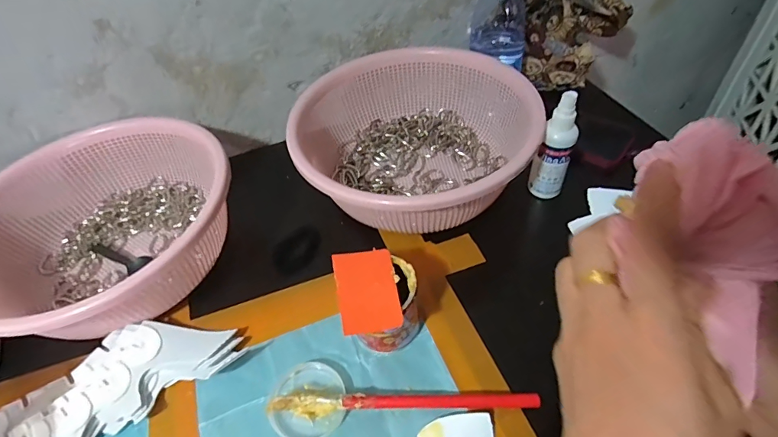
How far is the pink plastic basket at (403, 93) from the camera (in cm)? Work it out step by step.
Opposite edges: (285, 136), (543, 136)
Real span ~ 31.7 cm
Span in the image = 543 - 285 = 258 px
Focal length ~ 430 px
Distance = focal length * real span / span in the image = 430 * 31.7 / 258 = 52.8 cm
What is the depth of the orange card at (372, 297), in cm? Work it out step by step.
Opposite edges: (362, 251), (375, 333)
Real span ~ 7.1 cm
Span in the image = sqrt((375 - 362)**2 + (333 - 251)**2) = 83 px
Distance = focal length * real span / span in the image = 430 * 7.1 / 83 = 36.8 cm
